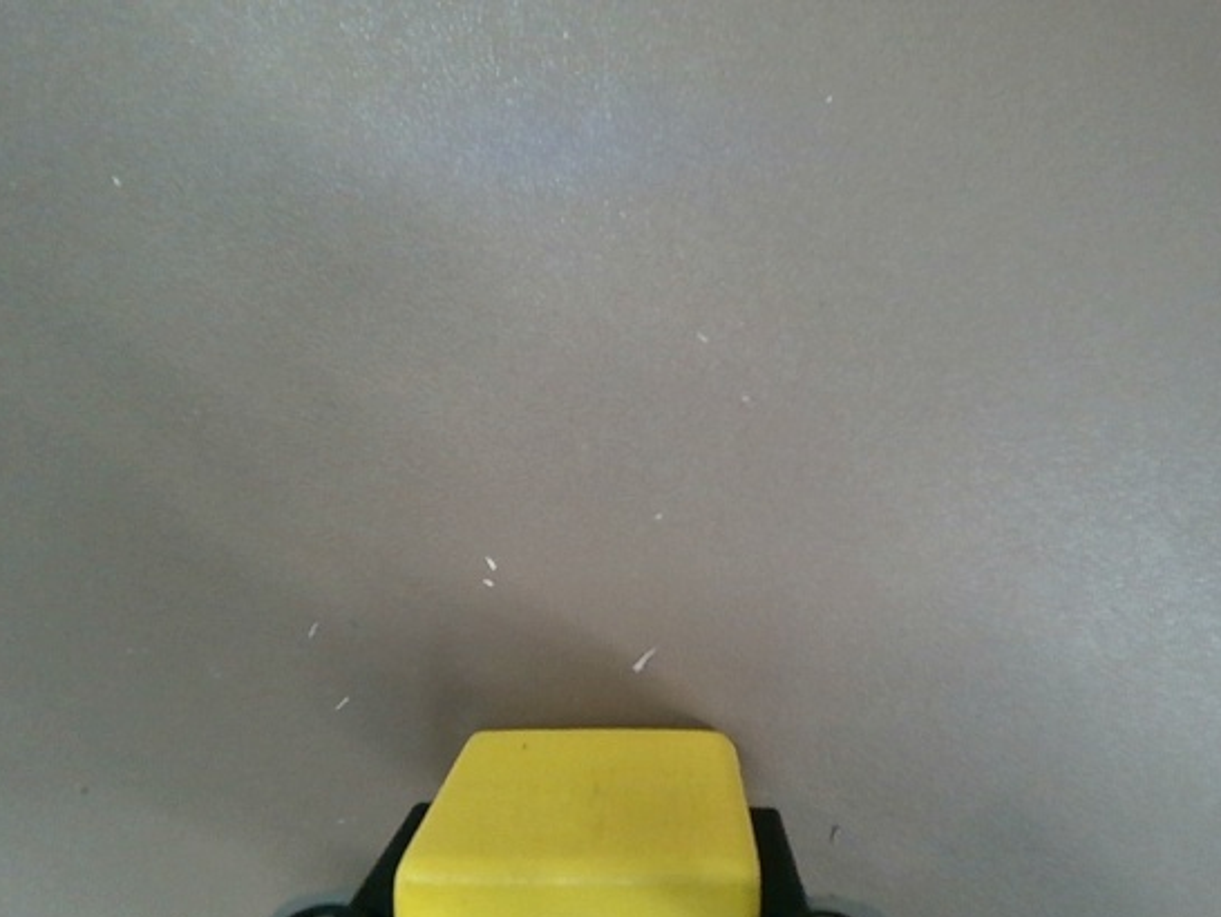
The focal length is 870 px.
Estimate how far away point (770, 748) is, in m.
0.162
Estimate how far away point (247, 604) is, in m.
0.156
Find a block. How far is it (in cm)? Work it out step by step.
Location: (575, 882)
Endpoints: (394, 901), (756, 901)
Size in pixels = 756 - 394 = 362 px
Physical size: about 4.8 cm
Distance from the camera = focal length * physical size / size in pixels = 870 * 4.8 / 362 = 11.5 cm
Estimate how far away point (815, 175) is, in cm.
14.5
